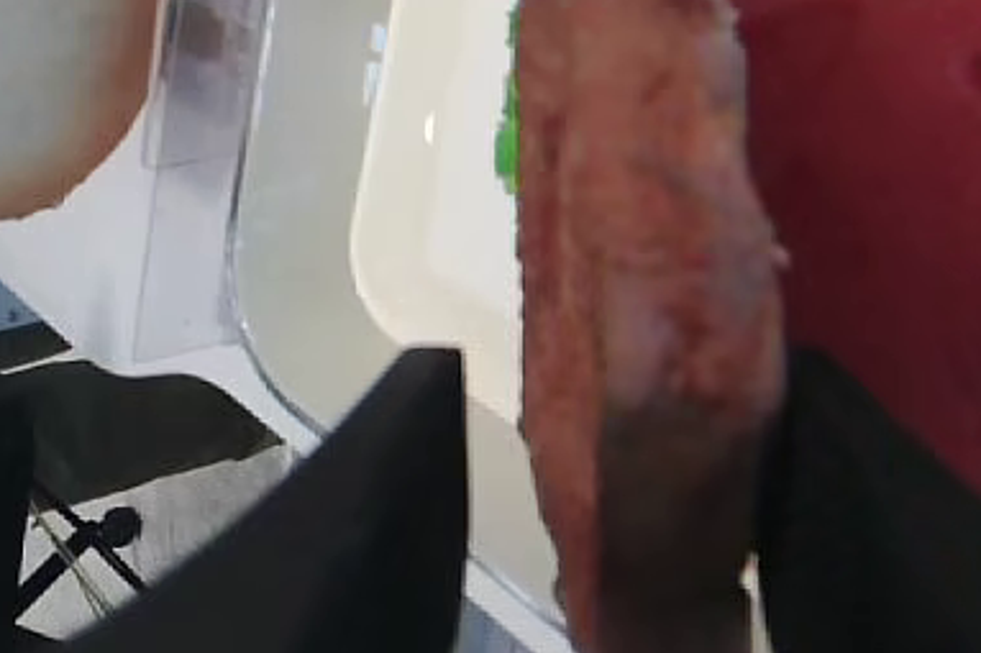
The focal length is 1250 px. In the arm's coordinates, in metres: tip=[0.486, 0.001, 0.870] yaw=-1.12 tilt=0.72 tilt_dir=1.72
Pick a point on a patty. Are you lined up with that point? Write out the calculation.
Patty: at (644, 341)
Going straight down, the gripper lands at: (609, 428)
Gap right in the image ≈ 0.012 m
Gap up in the image ≈ 0.014 m
Image right, in the arm's axes = (cos(yaw), sin(yaw)) = (cos(-1.12), sin(-1.12)) = (0.436, -0.900)
Image up, in the arm's axes = (-sin(yaw), cos(yaw)) = (0.900, 0.436)
Move = gap right × image right + gap up × image up = 0.012 × (0.436, -0.900) + 0.014 × (0.900, 0.436) = (0.018, -0.005) m
Target = tip + move = (0.486, 0.001) + (0.018, -0.005) = (0.504, -0.004) m
Length of the move = √(0.018² + (-0.005)²) = 0.019 m
Lined up (within 0.02 m)? 0.019 < 0.02, so yes
